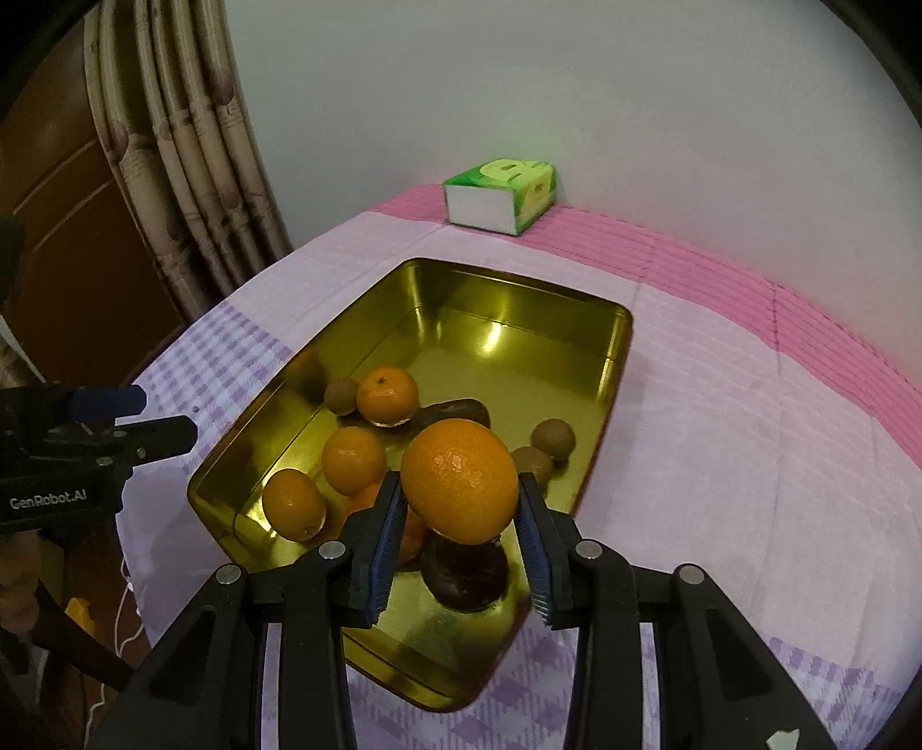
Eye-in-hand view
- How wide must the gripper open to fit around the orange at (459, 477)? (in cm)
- I'd estimate 3.9 centimeters.
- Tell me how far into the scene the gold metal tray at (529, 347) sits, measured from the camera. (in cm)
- It's 25.0 centimeters away.
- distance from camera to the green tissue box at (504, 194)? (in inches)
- Maybe 13.3 inches.
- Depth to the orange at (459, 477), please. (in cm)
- About 9.9 centimeters.
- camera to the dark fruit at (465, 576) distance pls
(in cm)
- Estimated at 13.3 centimeters.
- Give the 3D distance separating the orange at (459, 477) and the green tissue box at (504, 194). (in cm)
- Roughly 34.0 centimeters in a straight line.
